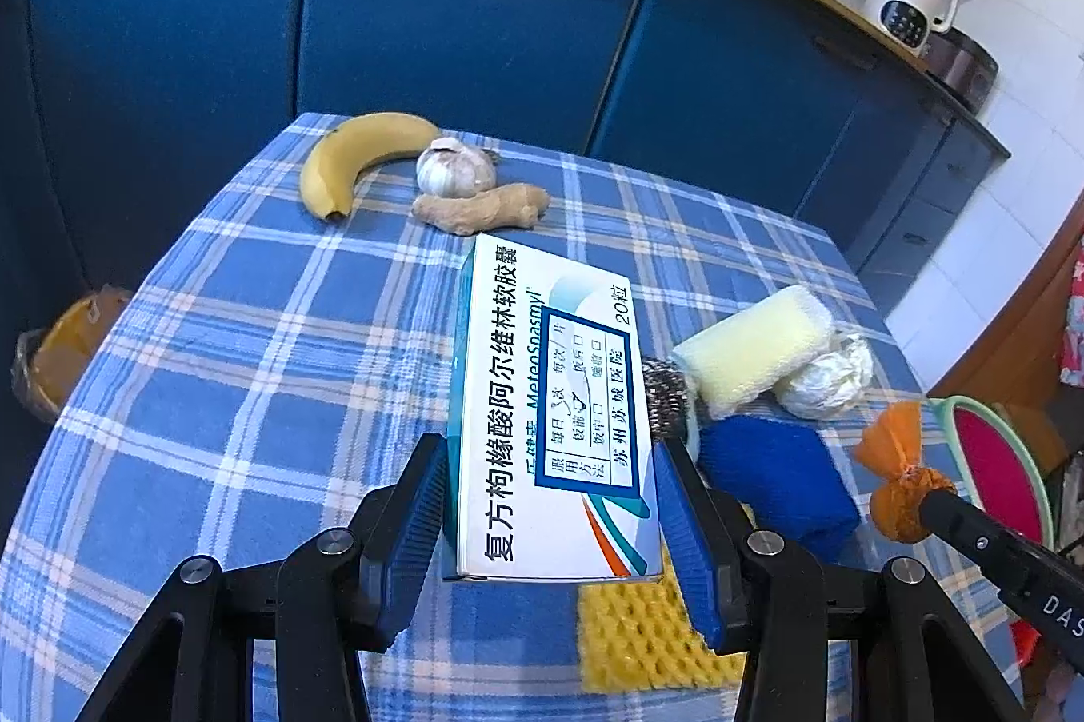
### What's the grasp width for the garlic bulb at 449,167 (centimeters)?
~5.2 centimeters

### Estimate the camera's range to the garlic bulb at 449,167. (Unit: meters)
~0.307 meters

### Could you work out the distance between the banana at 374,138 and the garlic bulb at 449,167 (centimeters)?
~6.8 centimeters

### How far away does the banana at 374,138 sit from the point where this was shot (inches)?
~12.5 inches

